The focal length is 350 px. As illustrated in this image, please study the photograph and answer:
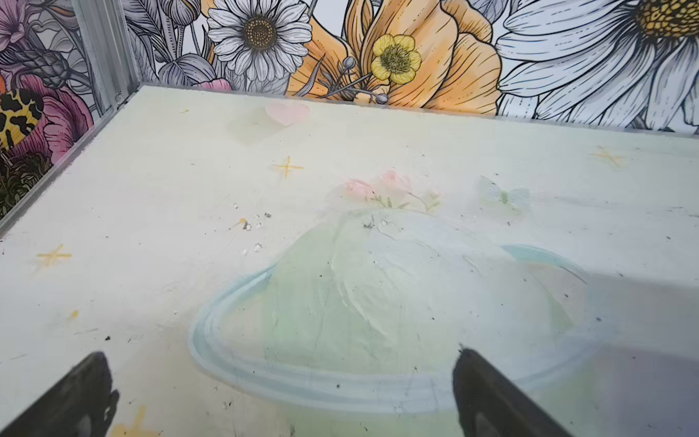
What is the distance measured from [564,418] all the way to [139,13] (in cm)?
51.7

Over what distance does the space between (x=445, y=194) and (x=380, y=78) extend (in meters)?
0.187

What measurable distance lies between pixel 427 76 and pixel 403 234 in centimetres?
23.6

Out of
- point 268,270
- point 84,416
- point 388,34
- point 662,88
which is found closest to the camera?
point 84,416

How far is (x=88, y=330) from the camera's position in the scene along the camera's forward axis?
194 millimetres

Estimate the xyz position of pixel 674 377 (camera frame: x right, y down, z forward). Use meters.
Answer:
(0.179, 0.081, 0.248)

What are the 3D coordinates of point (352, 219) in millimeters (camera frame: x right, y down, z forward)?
(0, 0, 291)

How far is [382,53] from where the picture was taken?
0.417 metres

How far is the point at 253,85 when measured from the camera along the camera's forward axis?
440mm

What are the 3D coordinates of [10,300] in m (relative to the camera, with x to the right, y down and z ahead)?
(-0.216, 0.051, 0.194)

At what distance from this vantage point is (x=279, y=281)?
9.45 inches

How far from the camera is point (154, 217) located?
0.257 metres

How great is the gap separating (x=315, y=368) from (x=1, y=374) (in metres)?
0.173

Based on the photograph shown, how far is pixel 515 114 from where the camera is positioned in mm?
474

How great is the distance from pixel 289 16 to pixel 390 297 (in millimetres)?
315

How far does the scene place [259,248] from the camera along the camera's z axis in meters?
0.256

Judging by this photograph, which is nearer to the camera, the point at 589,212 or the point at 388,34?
the point at 589,212

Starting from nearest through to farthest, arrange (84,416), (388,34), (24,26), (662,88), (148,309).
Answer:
(84,416)
(148,309)
(24,26)
(388,34)
(662,88)

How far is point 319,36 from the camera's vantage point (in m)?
0.400

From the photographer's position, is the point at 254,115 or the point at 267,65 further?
the point at 267,65

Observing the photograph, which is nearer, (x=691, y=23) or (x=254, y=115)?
(x=254, y=115)

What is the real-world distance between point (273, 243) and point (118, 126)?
22.5 centimetres

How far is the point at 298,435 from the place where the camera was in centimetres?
18.5
